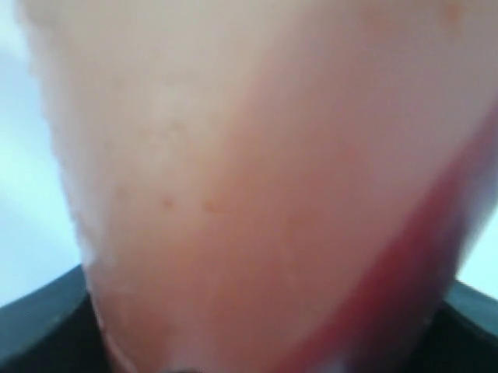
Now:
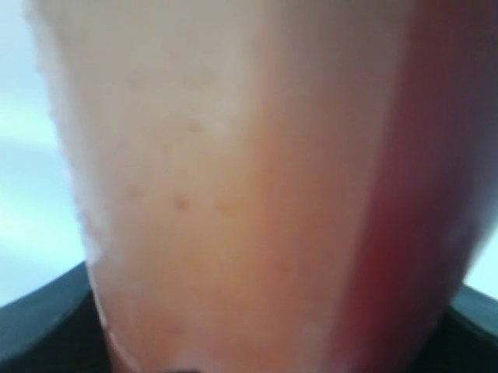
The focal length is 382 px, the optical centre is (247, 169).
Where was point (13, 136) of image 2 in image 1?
out of view
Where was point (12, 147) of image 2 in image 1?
out of view
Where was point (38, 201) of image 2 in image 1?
out of view
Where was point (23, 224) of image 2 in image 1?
out of view
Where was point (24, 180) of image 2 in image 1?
out of view
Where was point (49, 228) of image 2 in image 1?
out of view
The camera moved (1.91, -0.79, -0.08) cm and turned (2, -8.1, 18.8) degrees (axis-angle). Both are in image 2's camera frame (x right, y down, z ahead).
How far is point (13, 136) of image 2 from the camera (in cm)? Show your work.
In image 1: out of view, so can't triangulate
Depth by eye ≈ 44.9 cm
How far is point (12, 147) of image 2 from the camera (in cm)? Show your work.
In image 1: out of view, so can't triangulate
Depth by eye ≈ 44.9 cm
